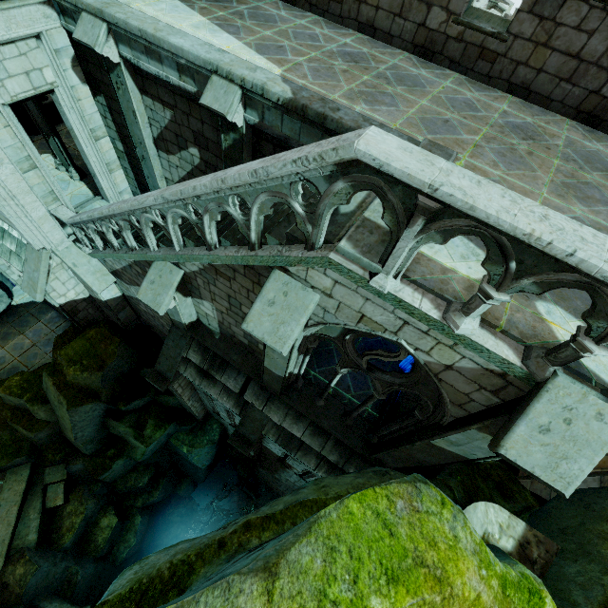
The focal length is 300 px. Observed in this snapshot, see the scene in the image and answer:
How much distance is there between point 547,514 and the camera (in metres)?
4.11

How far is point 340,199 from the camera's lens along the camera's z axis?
295 centimetres

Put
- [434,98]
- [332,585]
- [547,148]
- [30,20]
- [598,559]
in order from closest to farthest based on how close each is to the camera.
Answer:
1. [332,585]
2. [598,559]
3. [547,148]
4. [434,98]
5. [30,20]

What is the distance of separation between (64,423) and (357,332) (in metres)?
12.3

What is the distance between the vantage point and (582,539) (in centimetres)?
358

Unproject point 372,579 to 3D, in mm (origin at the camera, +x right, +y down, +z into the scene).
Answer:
(530, 2117, 2340)

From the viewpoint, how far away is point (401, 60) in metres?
6.57

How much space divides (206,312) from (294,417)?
3556mm

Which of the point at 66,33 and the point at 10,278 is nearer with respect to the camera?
the point at 66,33

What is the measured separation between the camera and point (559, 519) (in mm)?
3947

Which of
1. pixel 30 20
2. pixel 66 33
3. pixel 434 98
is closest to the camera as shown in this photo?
pixel 434 98

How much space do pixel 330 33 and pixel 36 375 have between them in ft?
47.3

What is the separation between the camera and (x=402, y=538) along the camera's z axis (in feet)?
8.58

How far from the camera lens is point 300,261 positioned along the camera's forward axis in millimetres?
3779

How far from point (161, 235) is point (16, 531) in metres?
13.4

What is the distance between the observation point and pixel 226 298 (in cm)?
642

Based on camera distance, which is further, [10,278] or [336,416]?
[10,278]

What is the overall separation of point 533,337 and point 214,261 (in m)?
4.45

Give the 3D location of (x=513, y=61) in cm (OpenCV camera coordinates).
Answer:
(416, -482, 604)

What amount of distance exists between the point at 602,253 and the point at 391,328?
6.62ft

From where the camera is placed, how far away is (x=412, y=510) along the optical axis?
2.86 meters

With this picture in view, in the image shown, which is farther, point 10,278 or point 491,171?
point 10,278

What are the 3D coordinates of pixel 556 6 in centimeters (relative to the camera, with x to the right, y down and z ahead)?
(439, -519, 530)
